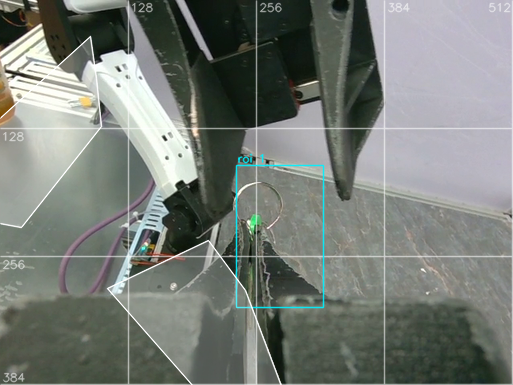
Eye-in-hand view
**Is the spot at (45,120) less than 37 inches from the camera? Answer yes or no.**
yes

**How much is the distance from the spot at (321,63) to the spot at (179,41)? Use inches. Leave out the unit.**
3

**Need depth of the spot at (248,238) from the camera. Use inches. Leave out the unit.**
5

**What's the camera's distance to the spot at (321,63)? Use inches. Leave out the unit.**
6

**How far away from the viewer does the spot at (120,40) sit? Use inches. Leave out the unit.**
18

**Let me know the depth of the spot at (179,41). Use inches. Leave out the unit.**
7

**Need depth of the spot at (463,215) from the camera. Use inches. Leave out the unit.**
30

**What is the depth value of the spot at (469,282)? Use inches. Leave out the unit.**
25

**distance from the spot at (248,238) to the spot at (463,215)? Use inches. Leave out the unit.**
31

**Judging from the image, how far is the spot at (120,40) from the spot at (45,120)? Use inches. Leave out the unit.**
14

